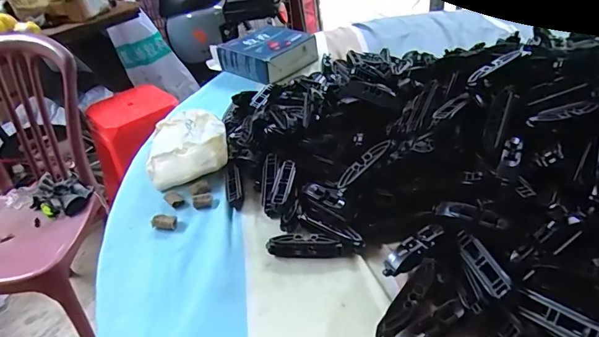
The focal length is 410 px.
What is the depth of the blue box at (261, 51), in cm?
79.2
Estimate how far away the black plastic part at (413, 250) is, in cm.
37.0
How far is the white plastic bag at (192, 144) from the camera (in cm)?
56.1
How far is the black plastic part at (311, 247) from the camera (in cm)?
41.0
